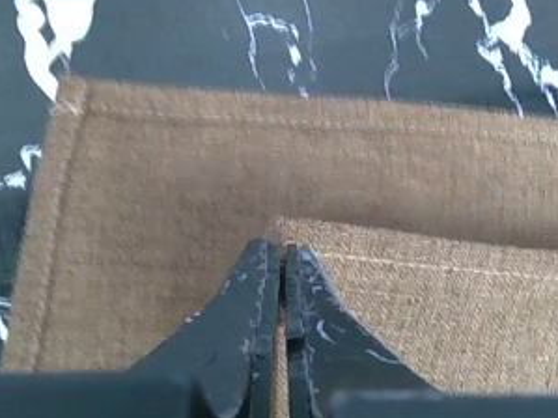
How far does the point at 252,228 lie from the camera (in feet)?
0.71

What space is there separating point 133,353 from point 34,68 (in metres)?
0.15

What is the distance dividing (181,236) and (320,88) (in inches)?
2.41

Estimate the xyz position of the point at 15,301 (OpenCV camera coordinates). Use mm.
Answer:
(-73, 26, 206)

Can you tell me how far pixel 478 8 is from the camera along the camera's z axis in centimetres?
23.0

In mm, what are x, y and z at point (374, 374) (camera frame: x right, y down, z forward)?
(11, 20, 88)

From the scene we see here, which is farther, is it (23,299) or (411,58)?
(411,58)

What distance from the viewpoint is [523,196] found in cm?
22.4

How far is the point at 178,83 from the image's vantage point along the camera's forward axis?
21.7 centimetres

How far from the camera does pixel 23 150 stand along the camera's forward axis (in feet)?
0.69

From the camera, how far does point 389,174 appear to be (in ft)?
0.72

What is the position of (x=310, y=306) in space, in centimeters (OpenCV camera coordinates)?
(0.5, 1.5, 11.2)

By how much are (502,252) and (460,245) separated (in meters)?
0.01

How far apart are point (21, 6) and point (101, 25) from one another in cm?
2.4

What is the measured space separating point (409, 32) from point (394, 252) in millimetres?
70

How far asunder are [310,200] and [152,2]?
0.08 metres

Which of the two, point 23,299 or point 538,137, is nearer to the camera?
point 23,299

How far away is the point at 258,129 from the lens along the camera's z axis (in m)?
0.22

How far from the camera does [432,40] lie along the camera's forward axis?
0.746 ft

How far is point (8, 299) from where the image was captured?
0.21 m
